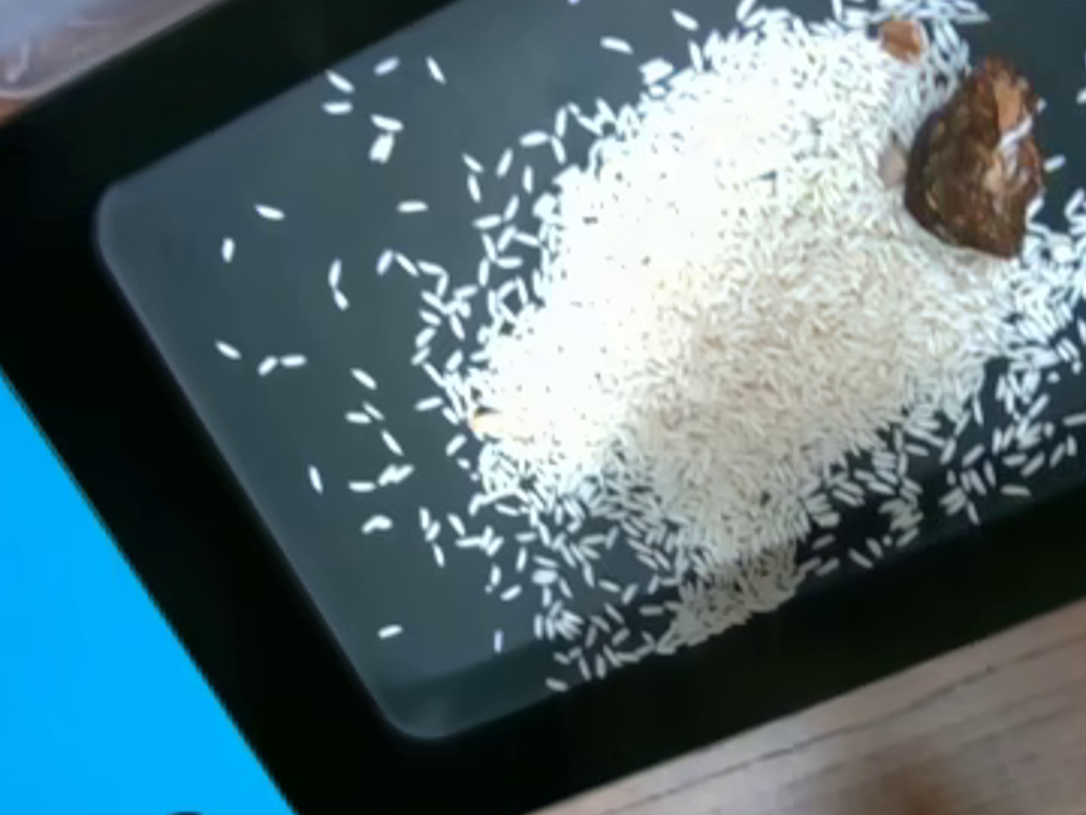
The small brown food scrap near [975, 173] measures 2.9 cm across.
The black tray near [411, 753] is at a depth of 27.5 cm.
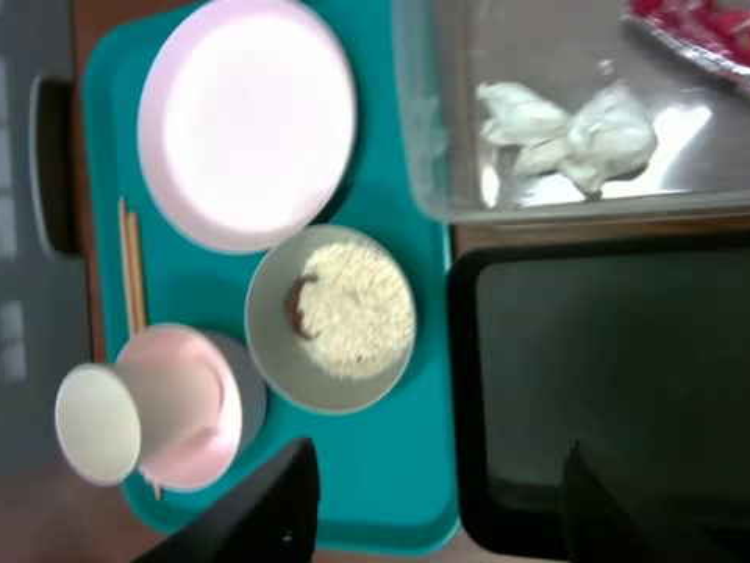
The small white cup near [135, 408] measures 6.1 cm across.
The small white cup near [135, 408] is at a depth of 31.5 cm.
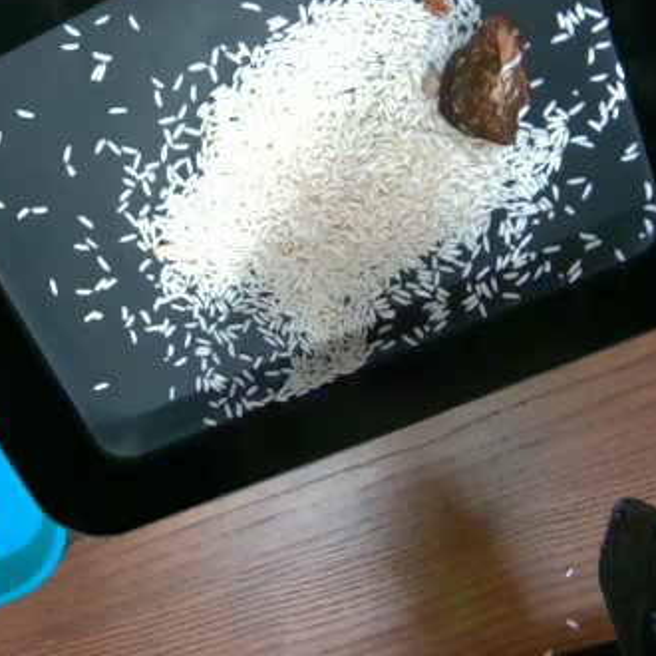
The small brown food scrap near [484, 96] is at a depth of 20.0 cm.
